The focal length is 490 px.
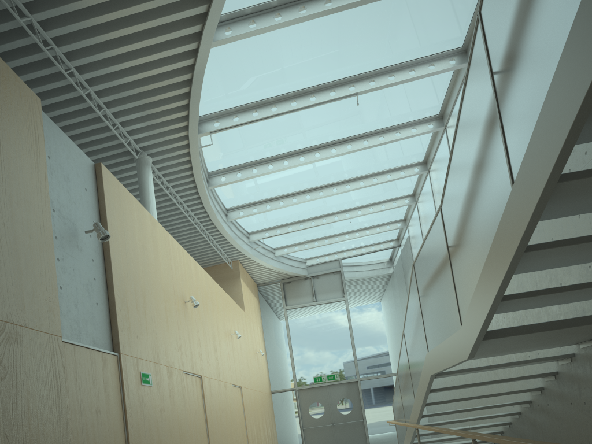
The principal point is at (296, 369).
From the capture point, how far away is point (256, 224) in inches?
477

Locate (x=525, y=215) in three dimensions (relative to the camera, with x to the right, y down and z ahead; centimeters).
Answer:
(109, -73, 234)

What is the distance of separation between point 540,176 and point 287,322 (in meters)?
13.7

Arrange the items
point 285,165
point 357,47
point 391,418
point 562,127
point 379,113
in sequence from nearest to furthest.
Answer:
point 562,127
point 357,47
point 379,113
point 285,165
point 391,418

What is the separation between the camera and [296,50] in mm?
6477

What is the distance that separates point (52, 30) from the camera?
4.79 m

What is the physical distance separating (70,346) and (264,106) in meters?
5.24

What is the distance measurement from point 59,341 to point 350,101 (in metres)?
6.31

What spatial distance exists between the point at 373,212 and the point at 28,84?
8507 mm

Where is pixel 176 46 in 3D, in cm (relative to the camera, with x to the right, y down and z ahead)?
(-130, -352, 536)

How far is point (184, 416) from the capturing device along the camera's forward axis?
673 centimetres

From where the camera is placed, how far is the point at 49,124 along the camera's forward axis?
4.40 meters

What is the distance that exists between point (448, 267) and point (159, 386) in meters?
3.64

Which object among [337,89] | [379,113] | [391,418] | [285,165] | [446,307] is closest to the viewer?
[446,307]

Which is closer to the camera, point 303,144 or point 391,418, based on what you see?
point 303,144

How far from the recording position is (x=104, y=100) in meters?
5.92

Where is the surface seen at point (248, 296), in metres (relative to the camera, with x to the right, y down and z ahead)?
(-1.33, -2.04, 13.90)

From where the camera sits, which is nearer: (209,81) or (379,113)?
(209,81)

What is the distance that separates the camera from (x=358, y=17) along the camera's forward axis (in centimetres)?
615

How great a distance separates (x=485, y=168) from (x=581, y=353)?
3.16m

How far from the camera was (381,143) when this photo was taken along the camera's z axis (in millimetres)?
8960

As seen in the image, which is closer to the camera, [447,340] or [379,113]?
[447,340]

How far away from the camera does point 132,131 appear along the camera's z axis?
672cm
